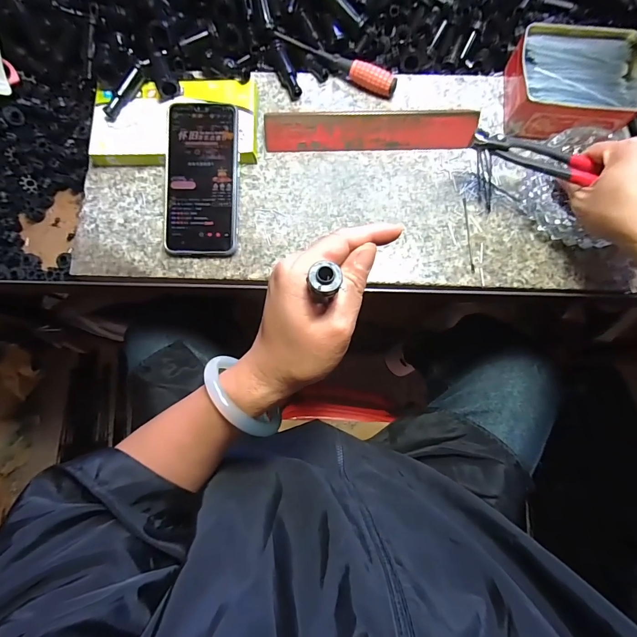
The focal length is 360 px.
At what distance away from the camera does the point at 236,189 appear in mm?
375

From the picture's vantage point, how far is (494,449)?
1.504 feet

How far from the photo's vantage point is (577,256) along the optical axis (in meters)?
0.380

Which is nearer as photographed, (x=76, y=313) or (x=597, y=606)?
(x=597, y=606)

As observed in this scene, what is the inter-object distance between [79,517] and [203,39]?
1.613ft

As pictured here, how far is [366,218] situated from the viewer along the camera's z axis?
0.386 metres

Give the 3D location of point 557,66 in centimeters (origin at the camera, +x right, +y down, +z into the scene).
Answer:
(25.9, -27.3, 38.6)

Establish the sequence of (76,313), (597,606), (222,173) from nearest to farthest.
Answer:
(597,606) < (222,173) < (76,313)

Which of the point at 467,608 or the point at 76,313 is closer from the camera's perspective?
the point at 467,608

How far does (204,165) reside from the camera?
37.4 cm

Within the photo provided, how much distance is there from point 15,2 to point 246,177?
0.322m

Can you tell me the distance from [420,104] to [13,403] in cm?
132.2

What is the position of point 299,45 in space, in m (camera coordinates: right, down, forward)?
(-0.023, -0.321, 0.418)

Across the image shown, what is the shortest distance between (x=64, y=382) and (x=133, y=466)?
112.7cm

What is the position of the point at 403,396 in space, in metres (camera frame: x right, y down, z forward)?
(0.247, 0.224, 1.027)

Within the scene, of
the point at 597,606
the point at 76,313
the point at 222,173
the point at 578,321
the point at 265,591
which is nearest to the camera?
the point at 265,591

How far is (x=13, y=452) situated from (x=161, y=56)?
122.0cm

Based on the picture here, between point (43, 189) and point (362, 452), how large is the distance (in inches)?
19.25

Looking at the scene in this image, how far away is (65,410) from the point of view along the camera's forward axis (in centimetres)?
114.0

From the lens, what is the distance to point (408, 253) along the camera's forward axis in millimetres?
377

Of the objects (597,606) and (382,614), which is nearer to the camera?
(382,614)

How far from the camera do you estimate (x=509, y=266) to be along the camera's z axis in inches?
14.68

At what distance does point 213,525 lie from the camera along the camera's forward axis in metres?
0.223
